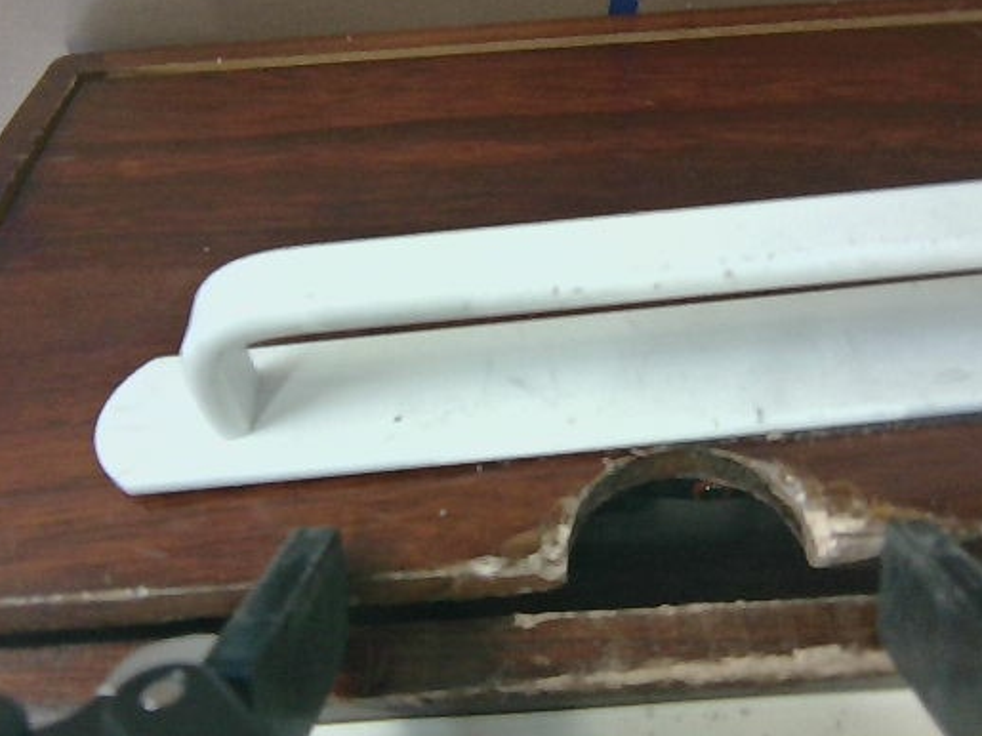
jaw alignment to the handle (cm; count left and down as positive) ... -5.8, -5.4
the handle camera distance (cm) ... 14.4
